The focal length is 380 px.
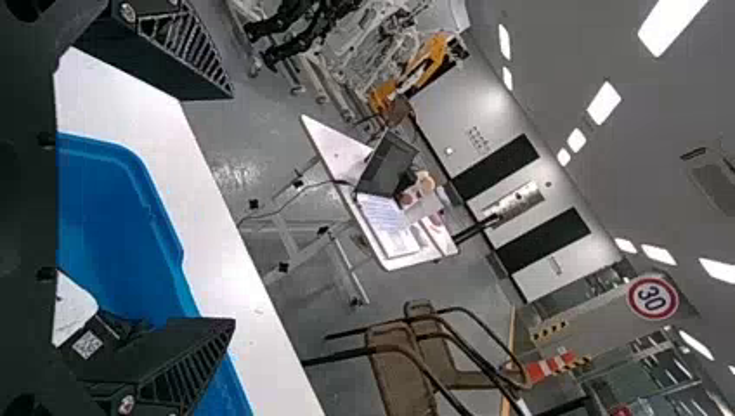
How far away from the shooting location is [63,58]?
45.0cm

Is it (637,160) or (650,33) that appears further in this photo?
(637,160)

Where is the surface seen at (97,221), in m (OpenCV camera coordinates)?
(-0.255, 0.014, 0.345)

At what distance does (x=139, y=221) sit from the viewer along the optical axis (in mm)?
339

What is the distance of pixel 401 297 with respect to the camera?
307.4 cm

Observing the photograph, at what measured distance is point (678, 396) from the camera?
26.322 ft

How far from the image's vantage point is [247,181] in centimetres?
212.5

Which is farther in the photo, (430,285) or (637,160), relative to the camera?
(637,160)

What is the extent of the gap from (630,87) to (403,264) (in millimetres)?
4022

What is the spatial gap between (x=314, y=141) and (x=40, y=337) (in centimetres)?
117.2

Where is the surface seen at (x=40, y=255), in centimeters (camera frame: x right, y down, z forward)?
(-7.4, 1.1, 8.3)

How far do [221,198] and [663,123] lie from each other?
4559mm

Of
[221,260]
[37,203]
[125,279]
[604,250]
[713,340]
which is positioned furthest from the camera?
[604,250]

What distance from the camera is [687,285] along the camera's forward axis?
594.3cm

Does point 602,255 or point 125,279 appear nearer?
point 125,279

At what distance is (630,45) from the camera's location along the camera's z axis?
3481 mm

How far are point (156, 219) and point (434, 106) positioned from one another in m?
8.74

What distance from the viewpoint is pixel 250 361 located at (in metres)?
0.43

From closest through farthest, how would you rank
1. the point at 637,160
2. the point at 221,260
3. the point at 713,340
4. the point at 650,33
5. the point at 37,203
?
the point at 37,203
the point at 221,260
the point at 650,33
the point at 637,160
the point at 713,340

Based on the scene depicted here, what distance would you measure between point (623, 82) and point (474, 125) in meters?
4.61

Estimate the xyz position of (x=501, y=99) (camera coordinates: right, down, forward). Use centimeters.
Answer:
(287.6, -239.2, 841.0)

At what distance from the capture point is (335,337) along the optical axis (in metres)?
1.88

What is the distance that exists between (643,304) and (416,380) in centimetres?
369.5
